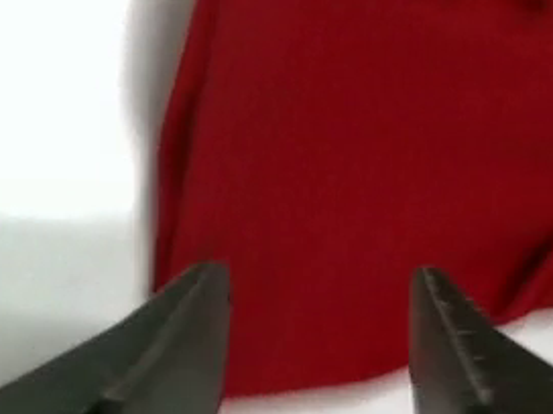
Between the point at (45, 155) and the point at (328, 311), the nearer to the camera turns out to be the point at (45, 155).
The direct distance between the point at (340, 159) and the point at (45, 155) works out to eight centimetres.
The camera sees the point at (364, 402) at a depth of twenty-five centimetres.
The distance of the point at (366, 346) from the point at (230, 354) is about five centimetres.
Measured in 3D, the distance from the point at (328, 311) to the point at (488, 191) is seven centimetres.
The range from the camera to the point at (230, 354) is twenty-three centimetres.
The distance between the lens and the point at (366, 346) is twenty-five centimetres.
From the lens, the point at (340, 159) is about twenty-three centimetres away.
